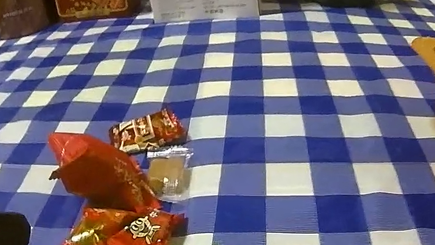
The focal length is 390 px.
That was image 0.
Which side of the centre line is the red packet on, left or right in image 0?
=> Left
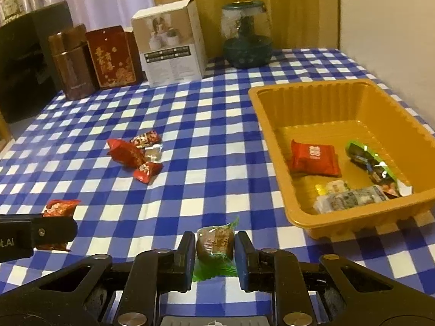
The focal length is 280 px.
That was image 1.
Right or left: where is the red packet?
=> Right
